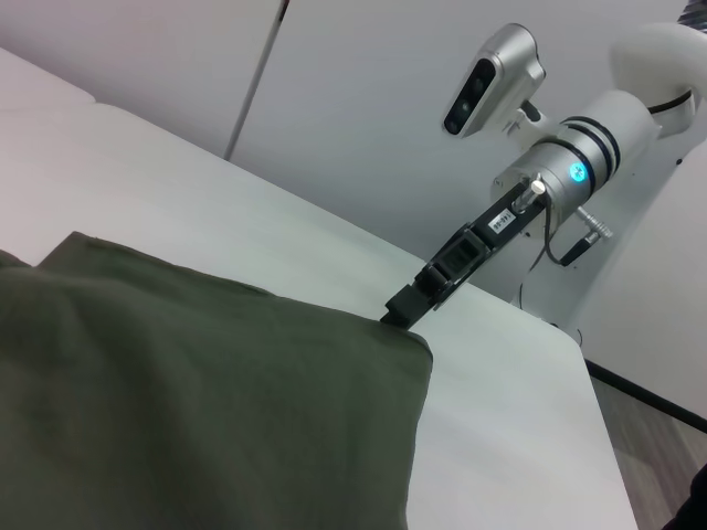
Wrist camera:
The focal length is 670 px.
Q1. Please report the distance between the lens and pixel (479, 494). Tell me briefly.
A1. Looks like 392 millimetres.

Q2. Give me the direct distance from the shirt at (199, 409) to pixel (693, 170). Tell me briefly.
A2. 2185 millimetres

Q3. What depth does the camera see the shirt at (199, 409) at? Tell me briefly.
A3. Maybe 331 millimetres.

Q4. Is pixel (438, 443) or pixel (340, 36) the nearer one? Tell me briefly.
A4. Pixel (438, 443), I think.

